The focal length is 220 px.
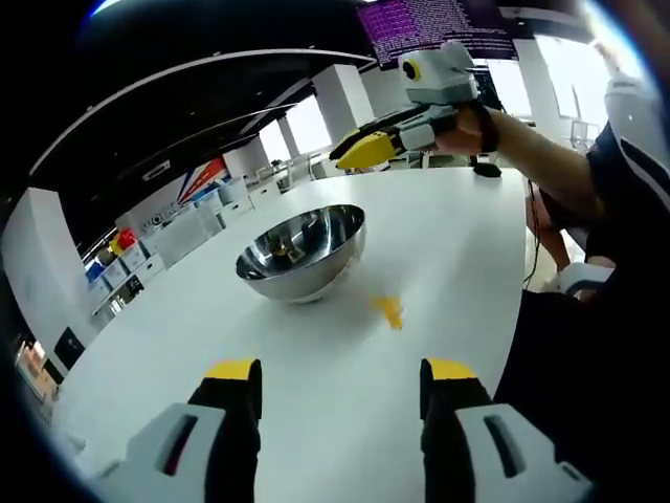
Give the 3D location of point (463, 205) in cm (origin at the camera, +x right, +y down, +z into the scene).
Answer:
(27.2, -11.2, 43.6)

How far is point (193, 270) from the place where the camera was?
67.6 centimetres

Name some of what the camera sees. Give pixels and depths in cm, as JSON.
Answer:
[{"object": "white table", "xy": [315, 357], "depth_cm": 23.3}, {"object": "stainless steel bowl", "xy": [302, 253], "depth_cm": 37.4}]

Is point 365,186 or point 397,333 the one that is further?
point 365,186

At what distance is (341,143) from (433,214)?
0.300 metres

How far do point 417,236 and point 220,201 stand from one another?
2442 mm

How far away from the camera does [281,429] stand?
160mm

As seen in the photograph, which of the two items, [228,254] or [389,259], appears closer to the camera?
[389,259]

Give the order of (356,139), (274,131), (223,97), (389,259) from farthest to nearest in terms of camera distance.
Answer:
(274,131) > (223,97) > (389,259) > (356,139)

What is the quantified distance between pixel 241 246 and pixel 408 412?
0.679 metres

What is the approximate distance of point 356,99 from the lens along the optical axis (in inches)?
136.49

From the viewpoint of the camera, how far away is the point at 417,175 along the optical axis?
778 millimetres

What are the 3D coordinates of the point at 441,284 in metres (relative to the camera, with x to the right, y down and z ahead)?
(0.129, 0.037, 0.266)

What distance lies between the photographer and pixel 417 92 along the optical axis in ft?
0.637

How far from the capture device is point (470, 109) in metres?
0.177

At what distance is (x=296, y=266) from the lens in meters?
0.365

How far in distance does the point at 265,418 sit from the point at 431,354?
0.598ft

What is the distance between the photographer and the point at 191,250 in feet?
3.923
